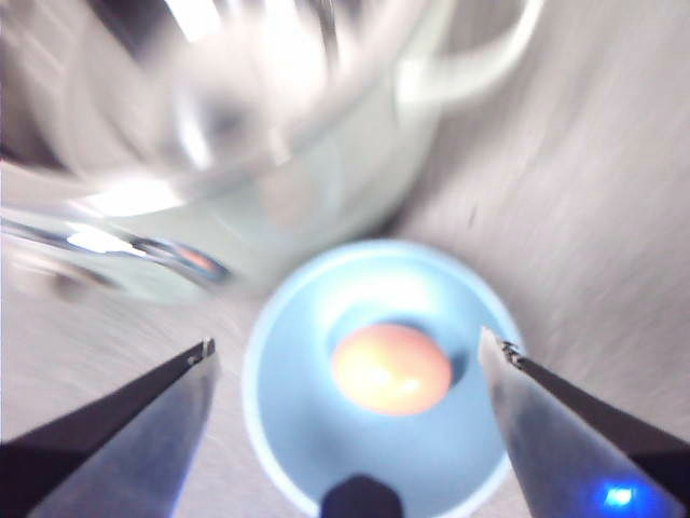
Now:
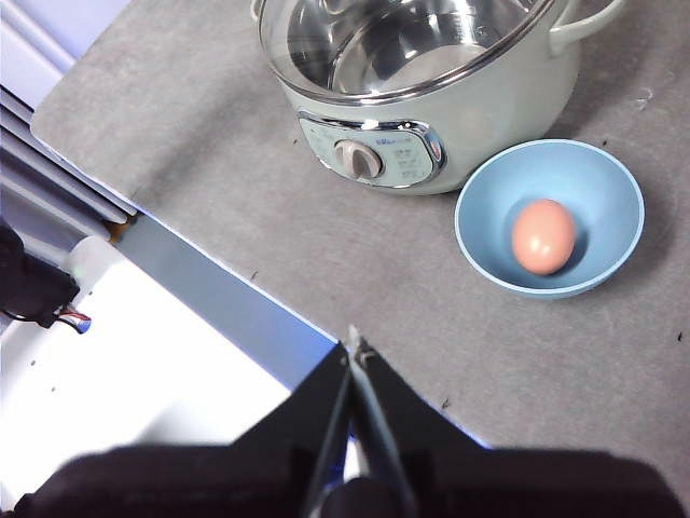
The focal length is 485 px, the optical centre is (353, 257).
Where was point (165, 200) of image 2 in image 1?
out of view
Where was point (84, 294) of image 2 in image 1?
out of view
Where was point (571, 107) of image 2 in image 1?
[433, 153]
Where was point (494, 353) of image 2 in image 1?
out of view
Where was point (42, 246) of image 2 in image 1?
out of view
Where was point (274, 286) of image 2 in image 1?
out of view
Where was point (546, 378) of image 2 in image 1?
out of view
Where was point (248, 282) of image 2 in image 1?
out of view
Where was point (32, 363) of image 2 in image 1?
out of view
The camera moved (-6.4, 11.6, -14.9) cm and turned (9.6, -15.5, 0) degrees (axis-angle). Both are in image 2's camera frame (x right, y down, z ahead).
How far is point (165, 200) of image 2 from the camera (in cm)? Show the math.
Same point in image 1: out of view, so can't triangulate
Depth by eye ~ 55.9 cm
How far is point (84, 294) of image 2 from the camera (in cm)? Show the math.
Same point in image 1: out of view, so can't triangulate
Depth by eye ~ 54.6 cm
